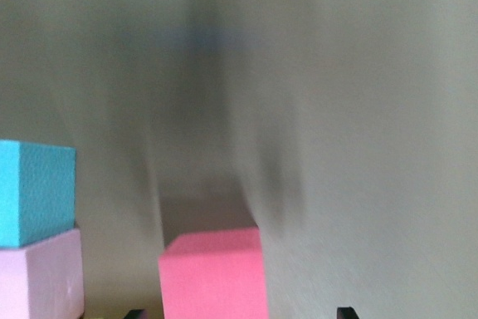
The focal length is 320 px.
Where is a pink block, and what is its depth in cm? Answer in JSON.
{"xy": [40, 276], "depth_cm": 19.0}
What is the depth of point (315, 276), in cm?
24.6
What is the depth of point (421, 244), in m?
0.249
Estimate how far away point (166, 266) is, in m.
0.168
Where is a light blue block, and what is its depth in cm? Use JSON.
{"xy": [36, 173], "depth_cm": 18.7}
